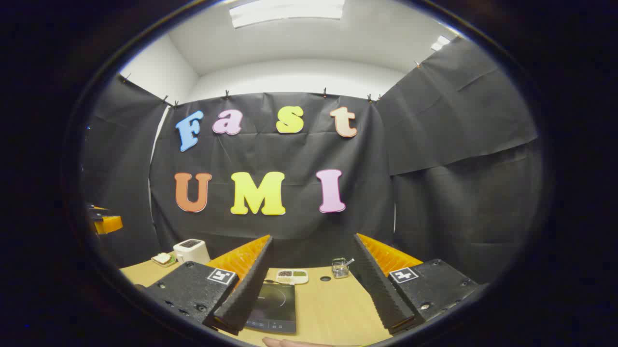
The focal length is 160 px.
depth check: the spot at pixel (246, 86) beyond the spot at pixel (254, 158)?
Yes

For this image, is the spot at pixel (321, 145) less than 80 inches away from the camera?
Yes

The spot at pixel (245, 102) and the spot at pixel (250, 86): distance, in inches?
14.3

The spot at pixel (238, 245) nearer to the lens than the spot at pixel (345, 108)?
Yes

